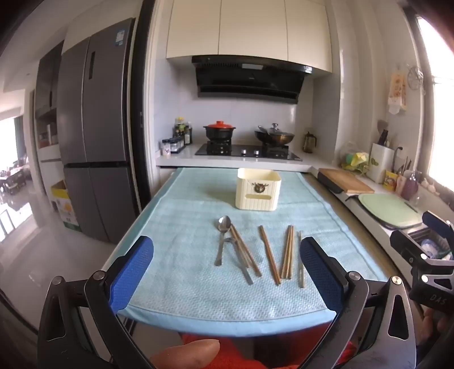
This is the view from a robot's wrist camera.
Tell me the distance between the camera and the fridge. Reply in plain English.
35.5 in, roughly.
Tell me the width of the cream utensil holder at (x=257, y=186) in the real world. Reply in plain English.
6.2 in, roughly.
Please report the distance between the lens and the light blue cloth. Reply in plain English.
Around 12.6 in.
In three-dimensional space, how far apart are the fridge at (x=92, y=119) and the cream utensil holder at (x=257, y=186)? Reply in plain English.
It's about 46.9 in.
